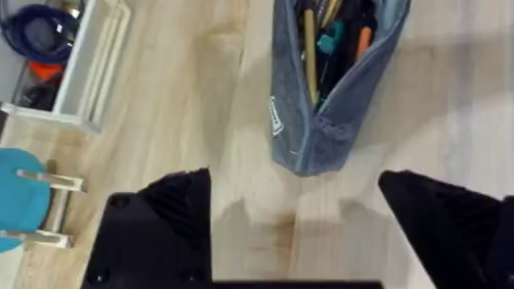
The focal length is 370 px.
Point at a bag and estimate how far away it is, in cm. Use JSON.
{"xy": [315, 133], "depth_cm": 33.5}
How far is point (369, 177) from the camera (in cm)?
38.7
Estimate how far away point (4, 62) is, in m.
0.453
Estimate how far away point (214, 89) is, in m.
0.455
